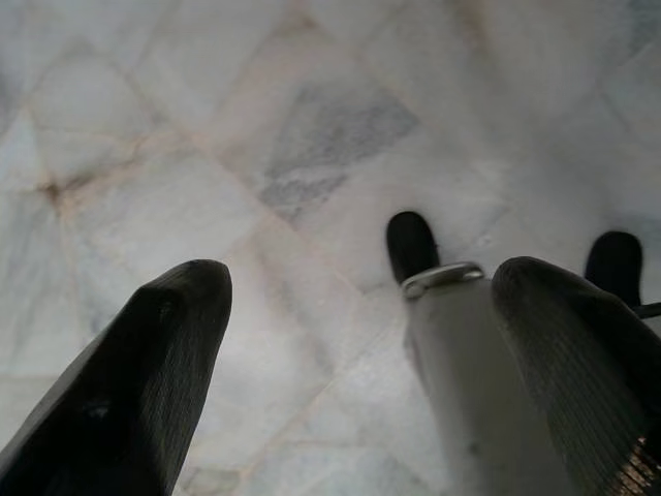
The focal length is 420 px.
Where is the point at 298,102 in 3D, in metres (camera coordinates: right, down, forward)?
(-0.056, -0.220, 0.630)

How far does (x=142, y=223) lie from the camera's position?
2.217 feet

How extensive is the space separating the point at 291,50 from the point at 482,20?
27.7 cm

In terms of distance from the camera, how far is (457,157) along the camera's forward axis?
2.016ft

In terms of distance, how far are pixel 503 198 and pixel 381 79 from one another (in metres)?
0.25

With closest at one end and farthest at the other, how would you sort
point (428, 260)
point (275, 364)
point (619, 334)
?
point (619, 334) < point (428, 260) < point (275, 364)

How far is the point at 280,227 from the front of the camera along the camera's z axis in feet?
2.14

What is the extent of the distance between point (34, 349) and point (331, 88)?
66.7 cm

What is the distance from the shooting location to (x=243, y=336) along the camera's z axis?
26.60 inches

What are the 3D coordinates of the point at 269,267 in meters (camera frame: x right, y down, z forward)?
(-0.105, 0.028, 0.659)

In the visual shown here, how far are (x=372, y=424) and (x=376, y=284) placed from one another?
0.23 meters

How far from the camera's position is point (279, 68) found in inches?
24.76

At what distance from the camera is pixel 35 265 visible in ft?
2.31

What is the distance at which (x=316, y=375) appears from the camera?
669 millimetres

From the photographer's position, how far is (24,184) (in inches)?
27.32

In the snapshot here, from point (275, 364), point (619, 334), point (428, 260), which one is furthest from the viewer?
point (275, 364)

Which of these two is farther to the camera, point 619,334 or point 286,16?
point 286,16

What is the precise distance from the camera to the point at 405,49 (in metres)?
0.61

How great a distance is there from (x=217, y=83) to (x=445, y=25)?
1.142 ft

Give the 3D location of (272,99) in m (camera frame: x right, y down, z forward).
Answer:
(-0.097, -0.226, 0.634)

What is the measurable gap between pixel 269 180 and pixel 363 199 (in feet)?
0.48

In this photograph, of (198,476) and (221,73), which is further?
(198,476)
